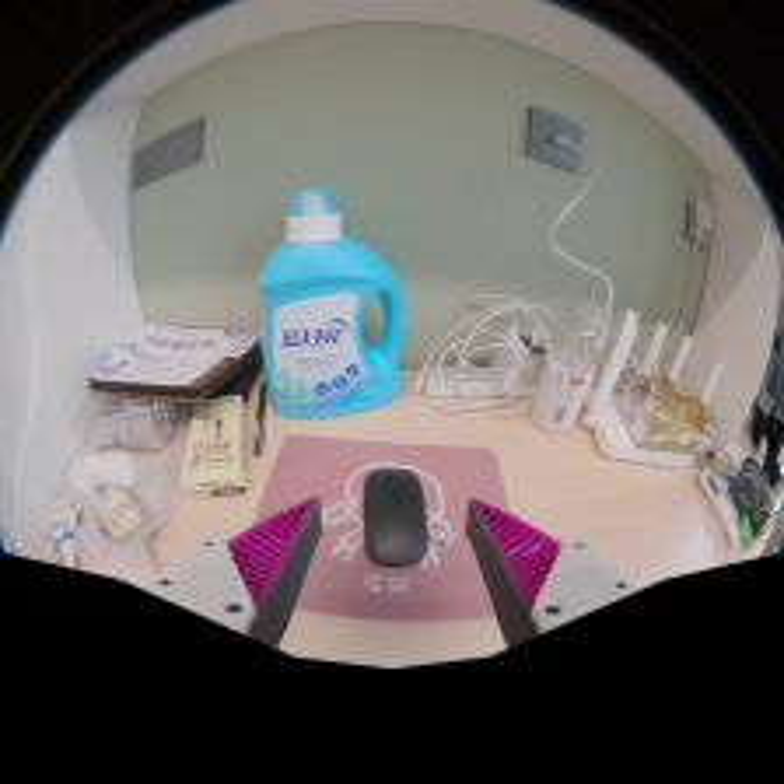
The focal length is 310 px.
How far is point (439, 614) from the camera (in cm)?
20.6
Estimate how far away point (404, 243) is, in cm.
38.1
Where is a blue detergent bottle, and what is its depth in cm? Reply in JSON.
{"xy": [316, 288], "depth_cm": 29.7}
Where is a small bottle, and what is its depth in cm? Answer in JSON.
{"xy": [568, 379], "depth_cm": 33.5}
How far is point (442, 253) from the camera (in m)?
0.388
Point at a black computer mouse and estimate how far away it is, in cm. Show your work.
Location: (397, 516)
Endpoints: (365, 518), (425, 518)
Size in the image = 425 - 365 = 60 px
Actual size ≈ 5.6 cm
Depth = focal length × actual size / size in the image = 310 × 5.6 / 60 = 28.9 cm
